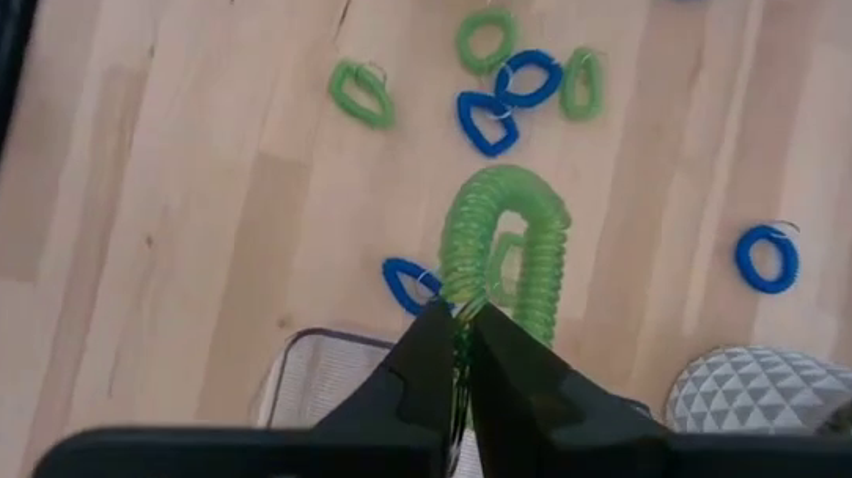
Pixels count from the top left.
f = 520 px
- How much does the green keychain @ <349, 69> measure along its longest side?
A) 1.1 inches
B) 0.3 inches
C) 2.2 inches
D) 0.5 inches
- C)
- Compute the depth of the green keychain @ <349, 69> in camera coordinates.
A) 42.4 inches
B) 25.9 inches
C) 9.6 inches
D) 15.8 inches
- D)
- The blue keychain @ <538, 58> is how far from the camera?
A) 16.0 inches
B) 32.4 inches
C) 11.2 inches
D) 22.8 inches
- A)
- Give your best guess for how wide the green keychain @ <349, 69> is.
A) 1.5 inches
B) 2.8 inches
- A)
